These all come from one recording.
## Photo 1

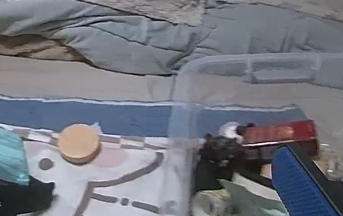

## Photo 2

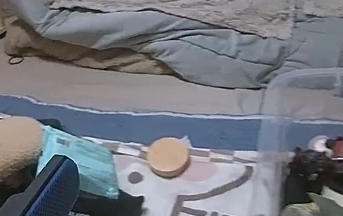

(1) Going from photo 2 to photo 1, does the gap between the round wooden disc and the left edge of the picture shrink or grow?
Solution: shrink
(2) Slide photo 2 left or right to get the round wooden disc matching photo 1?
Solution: left
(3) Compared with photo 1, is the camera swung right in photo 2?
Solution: no
